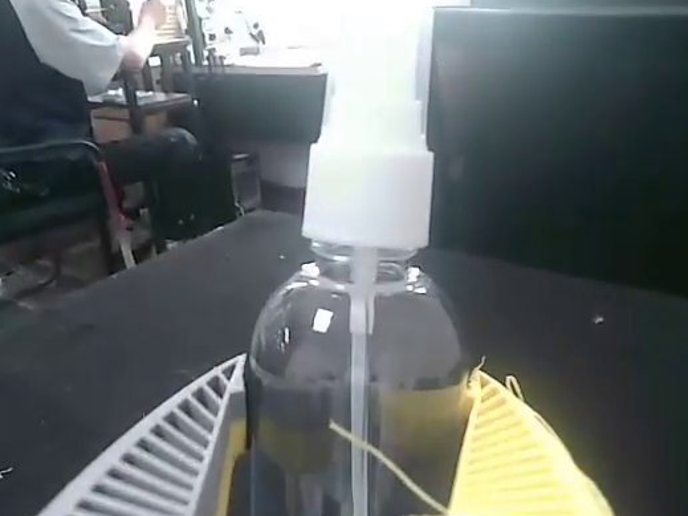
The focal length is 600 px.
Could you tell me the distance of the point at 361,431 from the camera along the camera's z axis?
0.105 m

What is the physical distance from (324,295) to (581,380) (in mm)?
252

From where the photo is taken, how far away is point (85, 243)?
2.308m

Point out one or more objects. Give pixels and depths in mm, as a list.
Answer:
- upright bottle (354, 348): 106 mm

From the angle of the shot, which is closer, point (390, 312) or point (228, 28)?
point (390, 312)

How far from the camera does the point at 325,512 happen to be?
0.358 ft

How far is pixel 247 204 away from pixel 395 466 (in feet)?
7.591

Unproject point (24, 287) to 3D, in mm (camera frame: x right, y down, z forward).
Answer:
(-1117, 102, 2082)

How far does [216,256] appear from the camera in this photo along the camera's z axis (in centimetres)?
46.7

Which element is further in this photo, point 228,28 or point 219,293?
point 228,28

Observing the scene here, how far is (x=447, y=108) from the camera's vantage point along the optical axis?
617 millimetres

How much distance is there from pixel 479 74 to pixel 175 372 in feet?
1.331

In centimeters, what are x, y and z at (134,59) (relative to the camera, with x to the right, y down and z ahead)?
(-62.6, -59.4, 179.3)

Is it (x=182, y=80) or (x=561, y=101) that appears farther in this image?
(x=182, y=80)

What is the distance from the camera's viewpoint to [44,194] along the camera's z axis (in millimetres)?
1744

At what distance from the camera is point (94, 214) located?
185.1 centimetres

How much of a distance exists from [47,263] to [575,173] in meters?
2.139

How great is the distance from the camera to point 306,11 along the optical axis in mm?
2468
